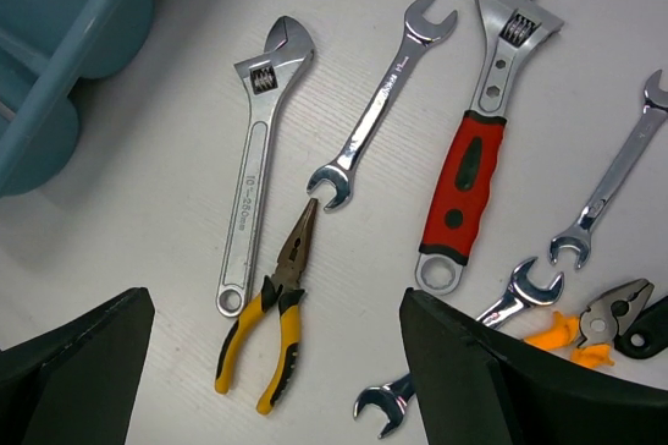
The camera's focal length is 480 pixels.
Question: Hey, is the hand aimed at the open-end wrench at (382, 105) to within about 51 millimetres?
[A] Yes [B] No
Answer: B

Question: Which way to the red-handled adjustable wrench at (485, 148) from the tool tip, left or right?
[A] left [B] right
Answer: B

Question: Along the gripper's forward direction, how far do the fingertips have left to the red-handled adjustable wrench at (485, 148)?
[A] 39 millimetres [B] 179 millimetres [C] 83 millimetres
Answer: B

Question: How far does the arm still need to advance before the fingertips are even with the open-end wrench at (382, 105)?
[A] 229 millimetres [B] 353 millimetres [C] 545 millimetres [D] 148 millimetres
Answer: A

Question: How big is the gap between the gripper tips and the silver adjustable wrench at (258, 161)?
[A] 516 millimetres [B] 1086 millimetres [C] 245 millimetres [D] 117 millimetres
Answer: C

